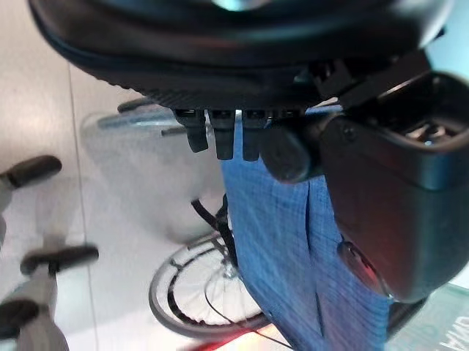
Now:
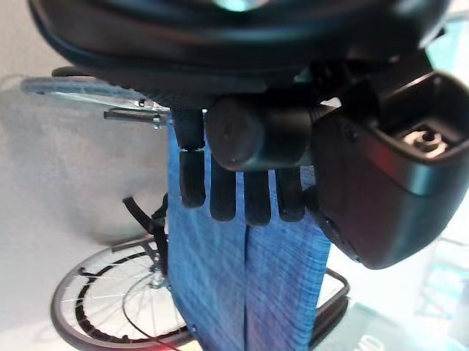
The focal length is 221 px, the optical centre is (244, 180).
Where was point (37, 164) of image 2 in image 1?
[121, 182]
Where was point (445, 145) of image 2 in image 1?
moved
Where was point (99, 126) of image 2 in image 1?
[159, 144]
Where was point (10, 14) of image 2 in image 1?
hidden
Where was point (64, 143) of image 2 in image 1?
[137, 161]
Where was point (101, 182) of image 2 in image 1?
[170, 189]
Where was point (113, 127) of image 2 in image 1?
[172, 140]
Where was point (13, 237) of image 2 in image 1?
[113, 244]
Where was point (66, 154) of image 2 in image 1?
[140, 170]
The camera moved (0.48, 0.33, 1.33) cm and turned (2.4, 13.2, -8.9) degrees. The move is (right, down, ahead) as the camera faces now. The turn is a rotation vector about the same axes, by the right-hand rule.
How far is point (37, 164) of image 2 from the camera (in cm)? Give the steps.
Same point in image 1: (121, 182)
Lens distortion: small
With the camera's turn undone = (121, 182) rotated by (-2.4, -13.2, 8.9) degrees = (44, 166)
Disparity in x = 44 - 37 = 7 px, too small to triangulate
Depth: about 57.8 cm
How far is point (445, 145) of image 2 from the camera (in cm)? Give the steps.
Same point in image 1: it moved, so can't triangulate
Depth: about 5.8 cm
